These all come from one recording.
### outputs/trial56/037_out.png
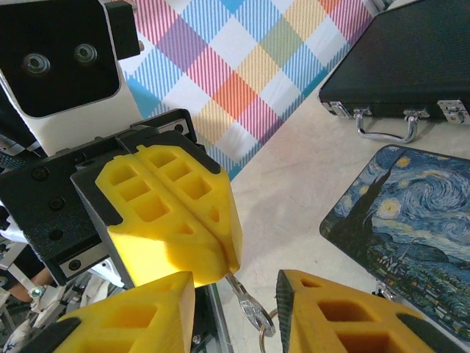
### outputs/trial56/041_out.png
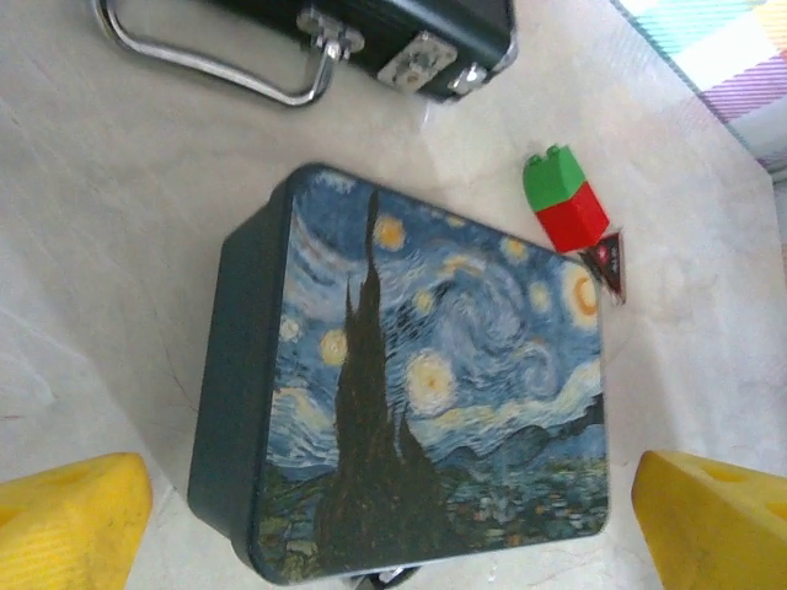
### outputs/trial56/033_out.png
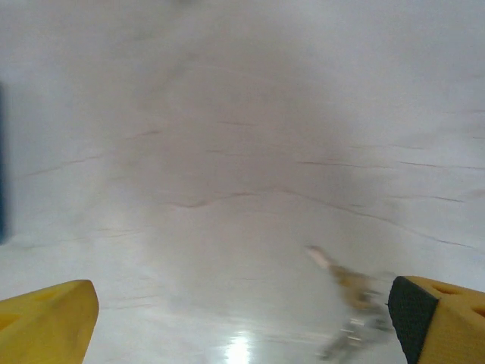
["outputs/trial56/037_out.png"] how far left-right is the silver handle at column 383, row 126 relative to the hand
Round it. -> 24 centimeters to the right
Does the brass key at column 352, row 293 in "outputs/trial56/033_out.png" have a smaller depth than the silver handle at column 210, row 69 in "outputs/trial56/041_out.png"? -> Yes
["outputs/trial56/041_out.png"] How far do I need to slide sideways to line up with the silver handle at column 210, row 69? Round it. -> 8 centimeters to the left
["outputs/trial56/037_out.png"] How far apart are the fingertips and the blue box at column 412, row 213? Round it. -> 23 centimeters
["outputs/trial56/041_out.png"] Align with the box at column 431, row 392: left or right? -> Right
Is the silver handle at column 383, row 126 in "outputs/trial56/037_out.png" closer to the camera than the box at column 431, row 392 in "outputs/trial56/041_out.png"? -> No
